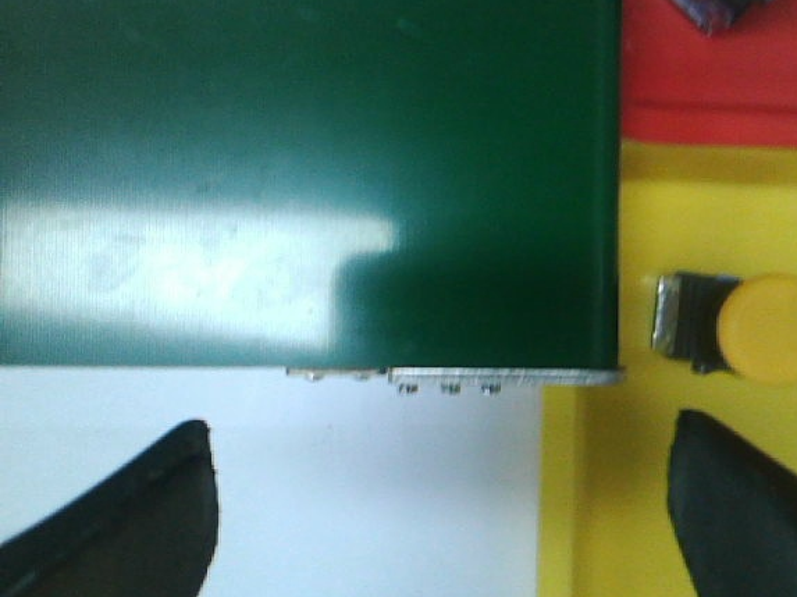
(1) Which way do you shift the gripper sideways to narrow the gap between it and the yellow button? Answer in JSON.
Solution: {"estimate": "right"}
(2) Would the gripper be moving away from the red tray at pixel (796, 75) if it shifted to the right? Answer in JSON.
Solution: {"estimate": false}
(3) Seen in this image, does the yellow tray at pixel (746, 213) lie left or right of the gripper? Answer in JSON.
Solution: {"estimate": "right"}
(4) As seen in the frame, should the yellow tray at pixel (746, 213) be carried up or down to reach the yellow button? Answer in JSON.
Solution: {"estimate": "down"}
